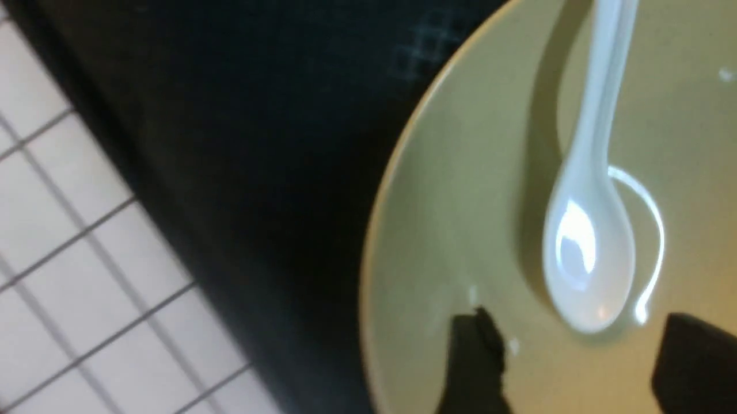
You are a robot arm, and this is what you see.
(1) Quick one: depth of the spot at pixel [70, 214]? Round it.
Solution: approx. 0.23 metres
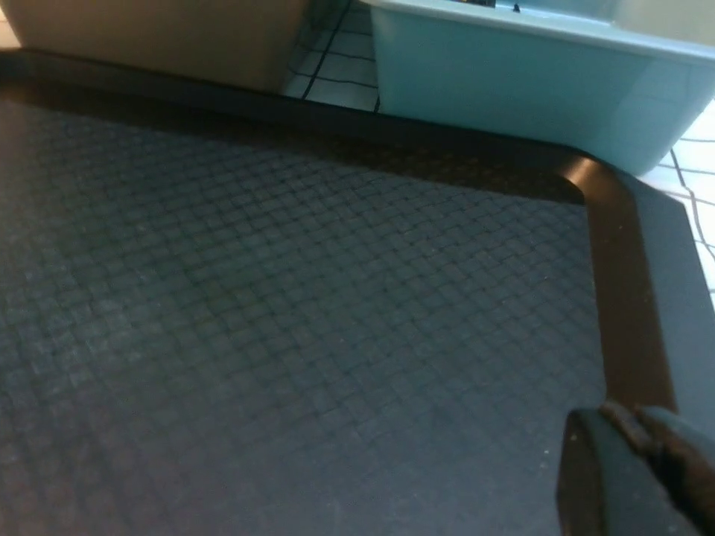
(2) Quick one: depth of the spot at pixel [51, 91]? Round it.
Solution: approx. 0.40 metres
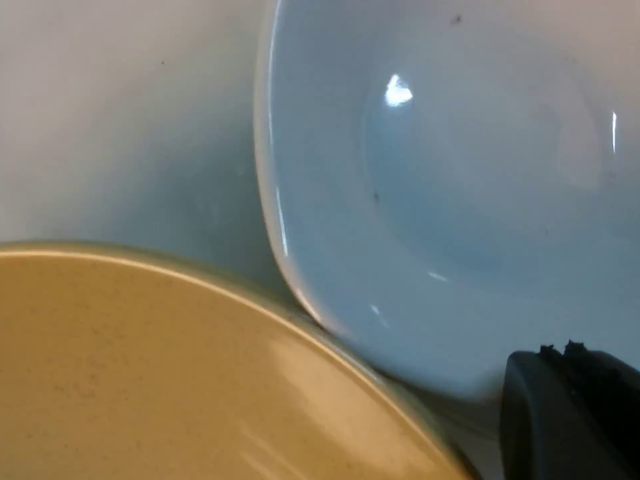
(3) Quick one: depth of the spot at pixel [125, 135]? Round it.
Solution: approx. 0.21 metres
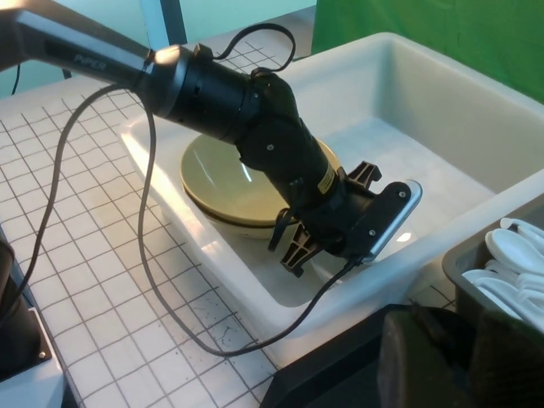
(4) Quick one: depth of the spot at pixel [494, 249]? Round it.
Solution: approx. 0.58 metres
